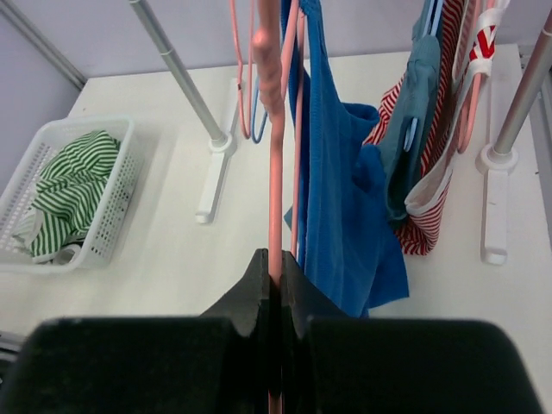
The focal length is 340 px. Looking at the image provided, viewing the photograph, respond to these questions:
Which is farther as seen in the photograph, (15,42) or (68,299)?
(15,42)

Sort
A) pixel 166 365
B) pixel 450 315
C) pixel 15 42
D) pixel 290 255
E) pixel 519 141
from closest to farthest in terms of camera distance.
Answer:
pixel 166 365, pixel 290 255, pixel 450 315, pixel 519 141, pixel 15 42

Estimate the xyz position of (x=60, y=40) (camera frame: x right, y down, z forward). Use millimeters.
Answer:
(-578, -451, 882)

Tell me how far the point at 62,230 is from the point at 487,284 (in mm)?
723

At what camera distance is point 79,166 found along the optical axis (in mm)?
694

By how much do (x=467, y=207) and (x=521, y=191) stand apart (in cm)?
8.6

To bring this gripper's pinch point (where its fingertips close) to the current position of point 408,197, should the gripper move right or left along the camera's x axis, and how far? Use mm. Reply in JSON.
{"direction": "right", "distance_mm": 139}

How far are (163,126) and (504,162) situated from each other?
715mm

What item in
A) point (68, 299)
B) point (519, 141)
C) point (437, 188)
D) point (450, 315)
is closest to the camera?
point (437, 188)

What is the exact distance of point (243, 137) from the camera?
0.728 meters

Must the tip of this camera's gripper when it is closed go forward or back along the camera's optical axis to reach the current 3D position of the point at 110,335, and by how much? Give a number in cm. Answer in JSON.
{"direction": "back", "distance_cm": 11.7}

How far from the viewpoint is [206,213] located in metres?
0.646

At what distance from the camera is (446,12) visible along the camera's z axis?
0.395 m

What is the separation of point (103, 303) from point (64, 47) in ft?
2.359

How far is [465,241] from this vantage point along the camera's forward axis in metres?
0.526

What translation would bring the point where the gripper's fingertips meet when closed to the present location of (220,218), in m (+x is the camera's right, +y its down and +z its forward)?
(-0.113, -0.004, 0.508)

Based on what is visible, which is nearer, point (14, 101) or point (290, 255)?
point (290, 255)

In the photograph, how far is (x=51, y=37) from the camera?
0.881m

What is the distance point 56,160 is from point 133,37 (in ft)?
1.201

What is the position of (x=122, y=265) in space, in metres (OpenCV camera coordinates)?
(-0.311, 0.108, 0.664)

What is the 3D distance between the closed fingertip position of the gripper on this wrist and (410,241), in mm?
409

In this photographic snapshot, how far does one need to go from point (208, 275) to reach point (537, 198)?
560mm

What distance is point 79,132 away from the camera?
2.506ft

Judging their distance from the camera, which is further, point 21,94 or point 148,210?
point 21,94

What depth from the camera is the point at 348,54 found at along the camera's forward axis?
0.778 metres

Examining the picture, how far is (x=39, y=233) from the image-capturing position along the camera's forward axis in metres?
0.597

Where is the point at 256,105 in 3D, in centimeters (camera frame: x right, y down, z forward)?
(-5.3, -24.1, 77.5)
